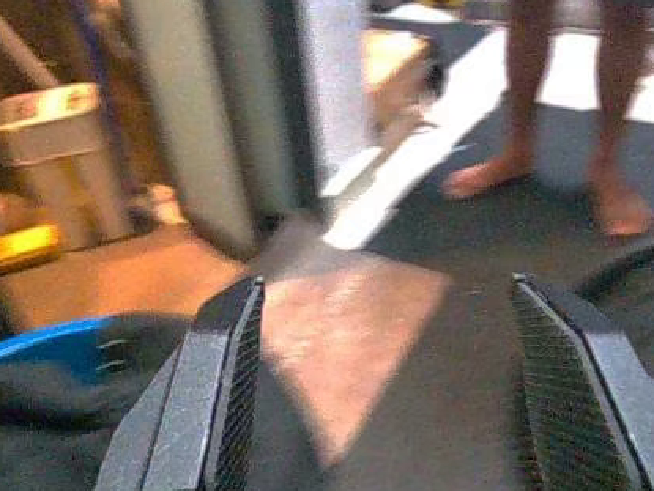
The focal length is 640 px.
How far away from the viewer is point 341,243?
117.5cm

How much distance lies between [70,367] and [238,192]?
0.612m

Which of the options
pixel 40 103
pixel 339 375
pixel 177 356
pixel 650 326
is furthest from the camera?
pixel 40 103

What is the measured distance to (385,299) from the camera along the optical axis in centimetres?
106.6

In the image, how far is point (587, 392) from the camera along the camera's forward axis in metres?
0.082

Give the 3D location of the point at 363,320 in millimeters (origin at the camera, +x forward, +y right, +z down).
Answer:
(1041, 58, 119)

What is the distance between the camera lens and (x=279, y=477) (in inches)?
13.19

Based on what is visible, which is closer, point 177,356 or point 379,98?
point 177,356

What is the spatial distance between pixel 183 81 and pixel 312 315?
16.94 inches

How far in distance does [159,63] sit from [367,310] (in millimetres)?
526

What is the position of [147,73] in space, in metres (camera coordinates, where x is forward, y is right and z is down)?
(1.060, -0.301, -0.290)

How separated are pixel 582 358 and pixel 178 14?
956 millimetres

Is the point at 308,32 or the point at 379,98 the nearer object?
the point at 308,32

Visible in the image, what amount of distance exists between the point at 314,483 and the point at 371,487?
1.772 ft

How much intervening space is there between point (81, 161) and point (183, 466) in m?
1.232

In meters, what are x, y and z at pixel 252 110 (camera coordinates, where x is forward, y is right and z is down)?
(1.025, -0.119, -0.218)

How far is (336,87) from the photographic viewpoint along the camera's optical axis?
1111 millimetres

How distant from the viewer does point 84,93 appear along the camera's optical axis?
121.2cm

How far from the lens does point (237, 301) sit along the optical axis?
9.6cm

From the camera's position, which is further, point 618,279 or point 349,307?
point 349,307

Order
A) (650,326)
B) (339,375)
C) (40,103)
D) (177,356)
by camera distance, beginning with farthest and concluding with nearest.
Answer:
(40,103), (339,375), (650,326), (177,356)

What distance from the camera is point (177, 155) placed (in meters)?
1.129

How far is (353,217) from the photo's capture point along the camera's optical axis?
48.15 inches
